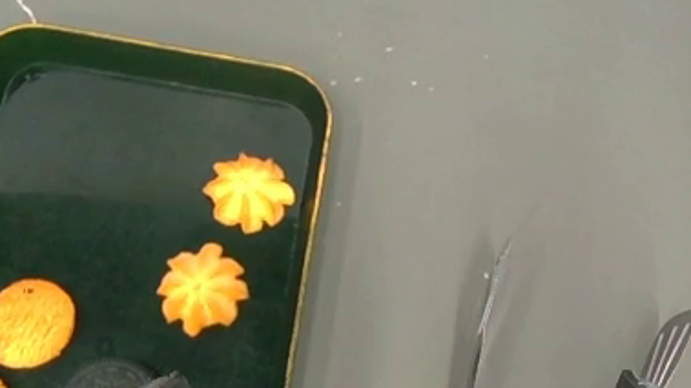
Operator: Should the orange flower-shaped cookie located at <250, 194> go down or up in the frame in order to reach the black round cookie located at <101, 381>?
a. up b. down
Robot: b
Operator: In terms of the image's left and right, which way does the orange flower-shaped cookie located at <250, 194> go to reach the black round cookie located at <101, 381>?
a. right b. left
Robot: b
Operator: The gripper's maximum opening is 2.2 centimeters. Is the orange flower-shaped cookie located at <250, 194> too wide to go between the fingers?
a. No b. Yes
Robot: b
